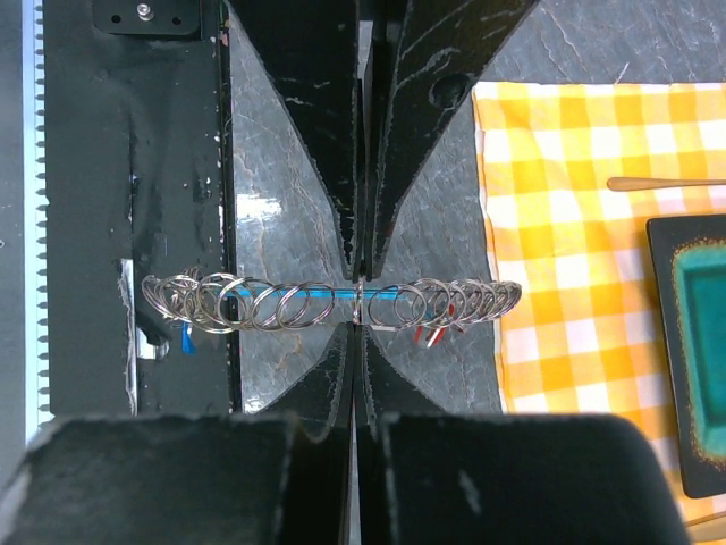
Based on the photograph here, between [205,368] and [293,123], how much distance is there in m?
0.243

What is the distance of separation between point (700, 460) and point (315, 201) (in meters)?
0.341

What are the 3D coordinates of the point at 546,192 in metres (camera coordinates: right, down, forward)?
(0.143, -0.062, 0.340)

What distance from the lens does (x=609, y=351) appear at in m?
0.339

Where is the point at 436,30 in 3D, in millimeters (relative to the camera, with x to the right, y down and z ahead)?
(12, -39, 71)

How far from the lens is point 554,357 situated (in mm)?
331

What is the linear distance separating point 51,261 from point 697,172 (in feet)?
1.632

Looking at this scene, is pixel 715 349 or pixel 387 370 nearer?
pixel 387 370

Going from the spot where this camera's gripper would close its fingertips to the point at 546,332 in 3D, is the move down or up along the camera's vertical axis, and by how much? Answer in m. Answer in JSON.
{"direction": "down", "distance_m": 0.023}

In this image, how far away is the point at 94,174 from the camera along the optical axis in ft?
0.973

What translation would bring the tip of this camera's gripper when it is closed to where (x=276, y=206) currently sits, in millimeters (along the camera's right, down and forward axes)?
(-59, -69, 168)

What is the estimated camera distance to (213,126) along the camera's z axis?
1.032ft

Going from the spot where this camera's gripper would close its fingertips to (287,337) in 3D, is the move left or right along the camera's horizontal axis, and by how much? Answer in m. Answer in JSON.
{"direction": "left", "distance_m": 0.049}

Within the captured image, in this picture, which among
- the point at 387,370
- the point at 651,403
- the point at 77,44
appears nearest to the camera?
the point at 387,370

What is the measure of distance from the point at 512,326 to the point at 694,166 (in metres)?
0.216

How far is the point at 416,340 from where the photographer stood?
0.323 metres

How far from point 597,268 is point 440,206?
5.22 inches

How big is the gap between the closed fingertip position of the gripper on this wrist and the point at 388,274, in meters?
0.178

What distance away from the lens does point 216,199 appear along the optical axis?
310 mm

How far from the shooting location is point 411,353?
1.053 feet

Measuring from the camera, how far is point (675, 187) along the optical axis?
36.5 cm

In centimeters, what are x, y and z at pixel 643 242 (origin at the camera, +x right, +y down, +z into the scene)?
(22.8, -2.5, 35.4)

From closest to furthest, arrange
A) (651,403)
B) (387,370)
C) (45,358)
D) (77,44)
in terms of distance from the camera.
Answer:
(387,370), (45,358), (77,44), (651,403)

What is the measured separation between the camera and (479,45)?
0.074 m

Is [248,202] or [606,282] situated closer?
[248,202]

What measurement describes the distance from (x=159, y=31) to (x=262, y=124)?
0.310 ft

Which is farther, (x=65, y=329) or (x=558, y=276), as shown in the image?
(x=558, y=276)
